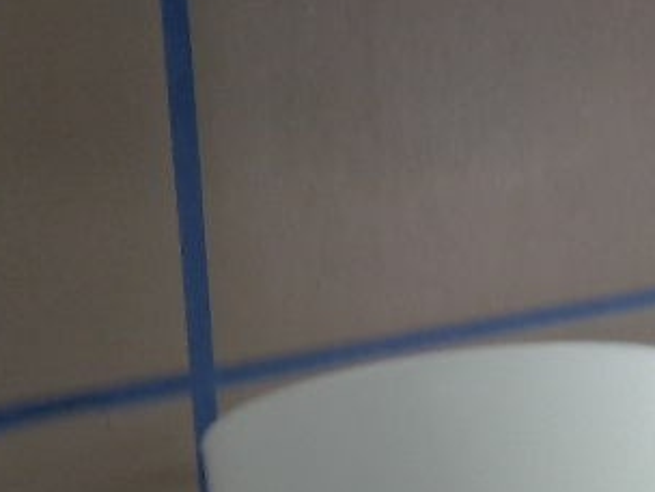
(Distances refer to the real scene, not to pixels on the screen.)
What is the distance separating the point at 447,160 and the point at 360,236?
0.05 meters

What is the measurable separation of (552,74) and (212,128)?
15.8 centimetres

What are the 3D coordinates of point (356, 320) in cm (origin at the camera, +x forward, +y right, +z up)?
(43.9, 1.3, -3.3)

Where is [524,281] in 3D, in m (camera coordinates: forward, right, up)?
(0.474, 0.095, -0.017)

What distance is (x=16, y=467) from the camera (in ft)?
1.30

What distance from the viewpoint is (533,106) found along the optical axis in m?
0.44

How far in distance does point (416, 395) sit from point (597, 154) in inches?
15.03

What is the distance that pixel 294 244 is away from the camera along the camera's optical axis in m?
0.42

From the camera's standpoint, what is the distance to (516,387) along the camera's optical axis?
110 millimetres

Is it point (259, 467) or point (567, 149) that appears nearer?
point (259, 467)

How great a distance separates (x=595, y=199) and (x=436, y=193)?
91mm

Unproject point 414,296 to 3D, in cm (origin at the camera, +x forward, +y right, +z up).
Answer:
(44.9, 3.9, -2.3)

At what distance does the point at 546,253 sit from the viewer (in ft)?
1.55

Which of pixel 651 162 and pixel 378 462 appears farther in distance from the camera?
pixel 651 162

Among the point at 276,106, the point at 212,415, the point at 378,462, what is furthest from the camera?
the point at 212,415

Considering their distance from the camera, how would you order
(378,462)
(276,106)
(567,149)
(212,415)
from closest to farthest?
(378,462)
(276,106)
(212,415)
(567,149)

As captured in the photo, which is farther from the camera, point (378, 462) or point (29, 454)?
point (29, 454)

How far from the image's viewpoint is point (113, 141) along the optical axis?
37.4 cm

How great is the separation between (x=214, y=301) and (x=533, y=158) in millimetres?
159

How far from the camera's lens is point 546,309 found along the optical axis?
0.48 m

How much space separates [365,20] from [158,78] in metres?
0.09

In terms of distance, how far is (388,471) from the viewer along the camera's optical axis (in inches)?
4.21

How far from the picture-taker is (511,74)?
1.424 feet
